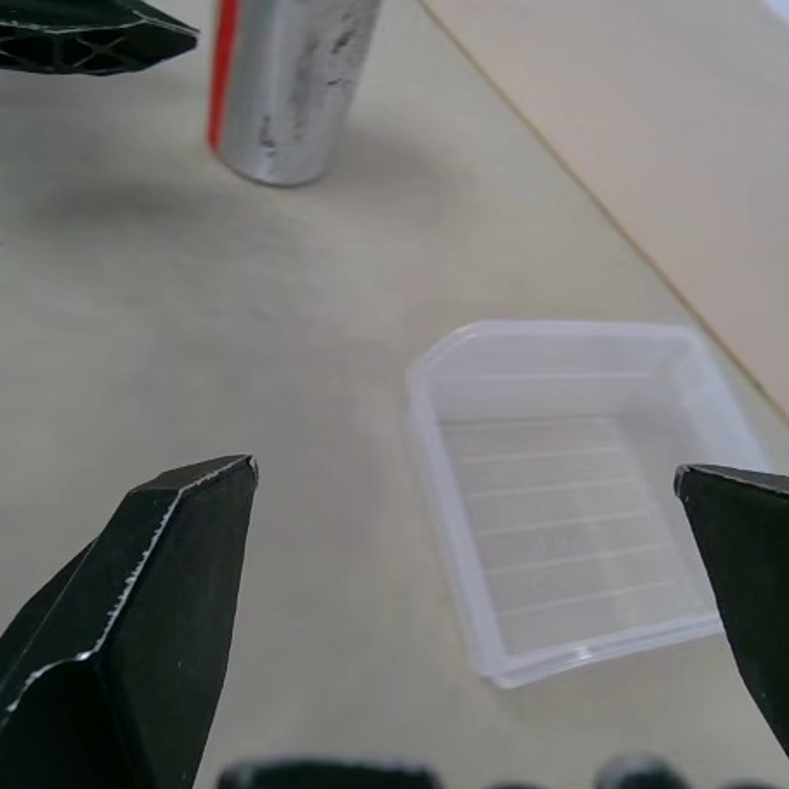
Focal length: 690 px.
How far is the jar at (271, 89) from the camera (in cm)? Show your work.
True size ≈ 5.1 cm
Edges: (211, 87), (353, 94)
Size in pixels = √((353 − 211)² + (94 − 87)²) = 142 px
Distance = focal length × true size ÷ size in pixels = 690 × 5.1 ÷ 142 = 24.8 cm
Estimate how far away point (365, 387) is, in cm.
23.0
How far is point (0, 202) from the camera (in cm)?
21.9
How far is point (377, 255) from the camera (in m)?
0.268
